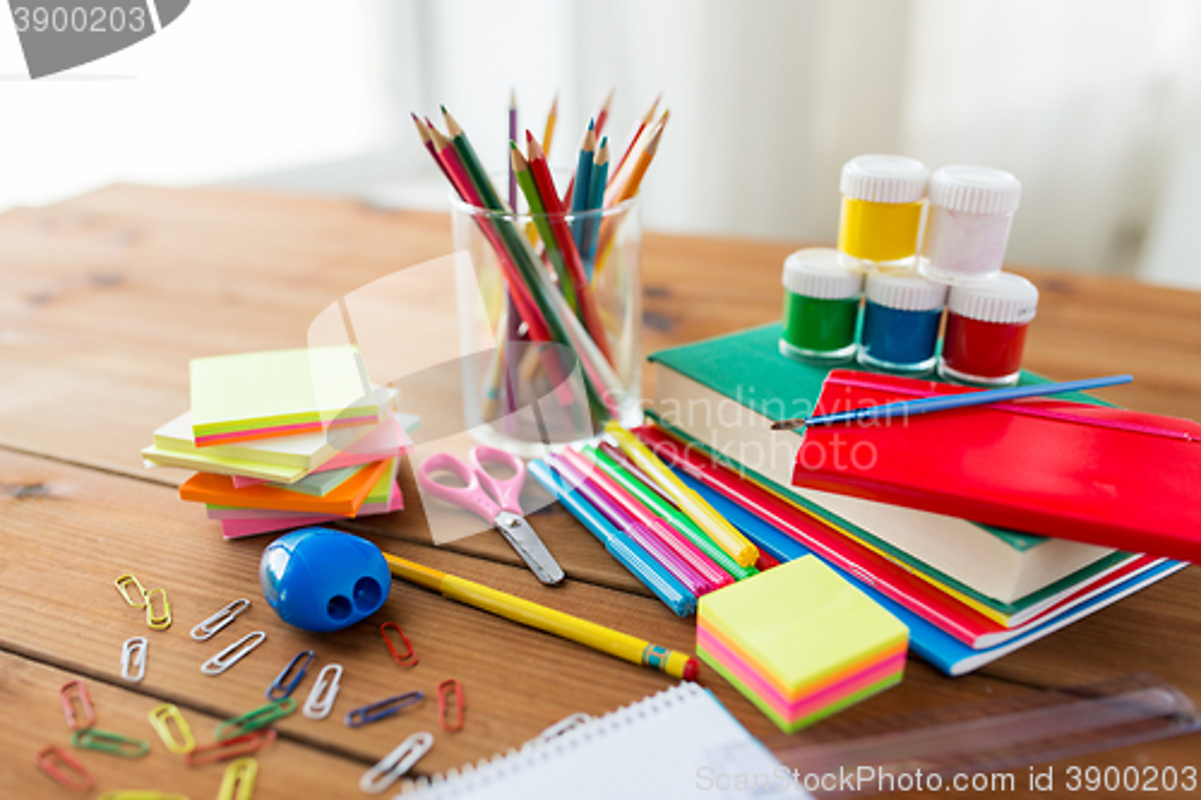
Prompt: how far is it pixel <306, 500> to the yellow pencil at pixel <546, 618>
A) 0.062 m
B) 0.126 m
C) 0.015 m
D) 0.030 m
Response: B

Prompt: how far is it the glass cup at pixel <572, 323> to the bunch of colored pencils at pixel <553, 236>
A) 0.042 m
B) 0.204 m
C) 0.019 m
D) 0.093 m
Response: A

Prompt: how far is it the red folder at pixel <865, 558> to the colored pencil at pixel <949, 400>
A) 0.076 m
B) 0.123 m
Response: A

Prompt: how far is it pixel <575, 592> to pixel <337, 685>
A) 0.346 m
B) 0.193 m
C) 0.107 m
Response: C

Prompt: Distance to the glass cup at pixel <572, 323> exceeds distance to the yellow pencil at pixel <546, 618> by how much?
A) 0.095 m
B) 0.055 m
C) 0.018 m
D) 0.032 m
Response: A

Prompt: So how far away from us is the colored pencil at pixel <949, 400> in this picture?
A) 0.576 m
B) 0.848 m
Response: A

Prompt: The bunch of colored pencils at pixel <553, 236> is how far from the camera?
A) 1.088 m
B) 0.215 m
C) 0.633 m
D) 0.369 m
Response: C

